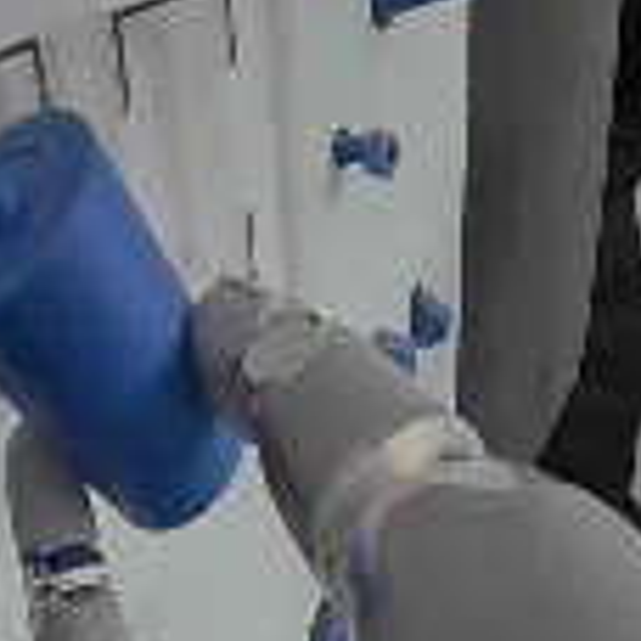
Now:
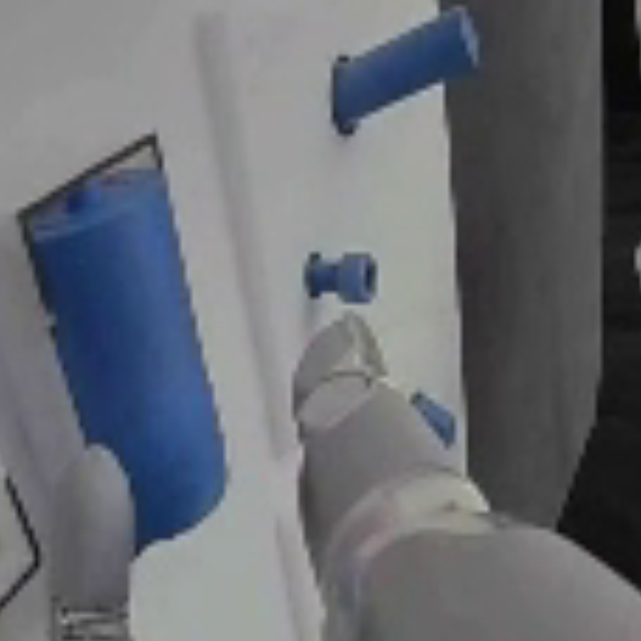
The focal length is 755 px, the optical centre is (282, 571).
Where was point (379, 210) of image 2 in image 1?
[404, 101]
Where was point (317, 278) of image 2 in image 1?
[344, 150]
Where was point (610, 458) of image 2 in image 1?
[590, 422]
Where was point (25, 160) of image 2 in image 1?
out of view
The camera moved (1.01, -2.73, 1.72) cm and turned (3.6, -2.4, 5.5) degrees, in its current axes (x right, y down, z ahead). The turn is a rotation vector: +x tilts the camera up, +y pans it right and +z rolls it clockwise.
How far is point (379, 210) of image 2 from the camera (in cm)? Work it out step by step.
Same point in image 1: (404, 101)
Lens distortion: too large to triangulate
Depth ≈ 26.4 cm
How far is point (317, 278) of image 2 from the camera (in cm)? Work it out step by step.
Same point in image 1: (344, 150)
Lens distortion: too large to triangulate
Depth ≈ 22.6 cm
